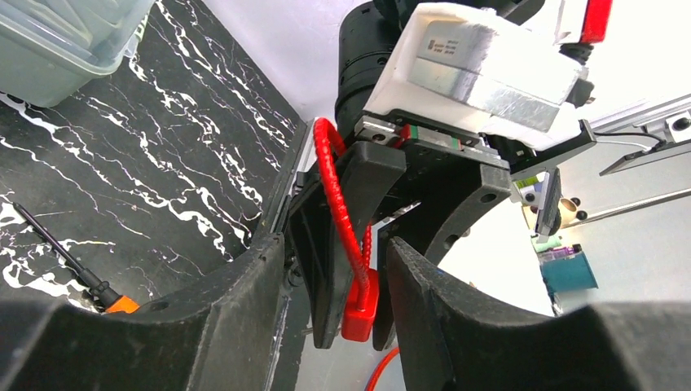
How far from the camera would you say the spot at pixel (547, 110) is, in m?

0.119 m

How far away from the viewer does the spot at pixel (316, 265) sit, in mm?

198 mm

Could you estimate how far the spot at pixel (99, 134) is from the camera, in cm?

39.2 cm

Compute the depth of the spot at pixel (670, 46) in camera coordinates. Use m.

0.621 m

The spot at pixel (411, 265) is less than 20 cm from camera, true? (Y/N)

Y

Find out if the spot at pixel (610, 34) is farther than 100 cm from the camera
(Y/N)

N

